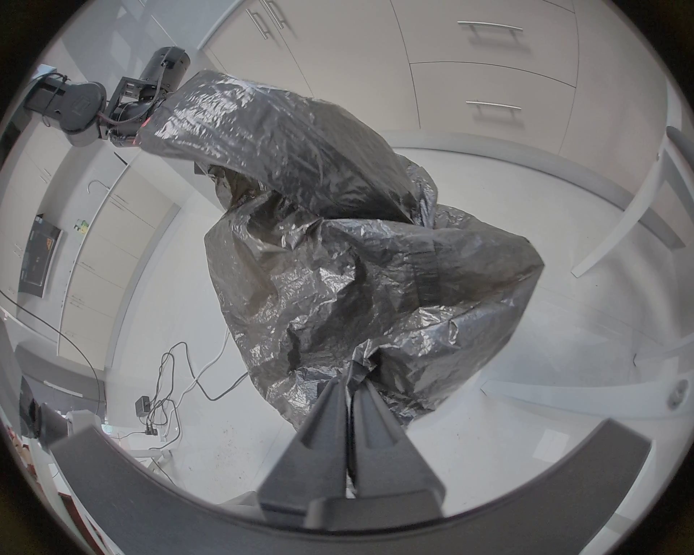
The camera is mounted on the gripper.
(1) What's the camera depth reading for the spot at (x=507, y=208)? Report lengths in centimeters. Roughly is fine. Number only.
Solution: 40
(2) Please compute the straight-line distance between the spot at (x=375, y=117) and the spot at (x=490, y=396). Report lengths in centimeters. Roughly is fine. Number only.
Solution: 85
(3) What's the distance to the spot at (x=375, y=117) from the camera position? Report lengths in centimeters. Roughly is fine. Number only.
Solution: 53
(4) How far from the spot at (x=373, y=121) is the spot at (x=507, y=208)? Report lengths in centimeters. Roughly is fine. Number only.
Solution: 53
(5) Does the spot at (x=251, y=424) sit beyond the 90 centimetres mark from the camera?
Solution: no
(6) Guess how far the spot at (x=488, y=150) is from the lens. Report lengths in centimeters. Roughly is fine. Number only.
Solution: 46
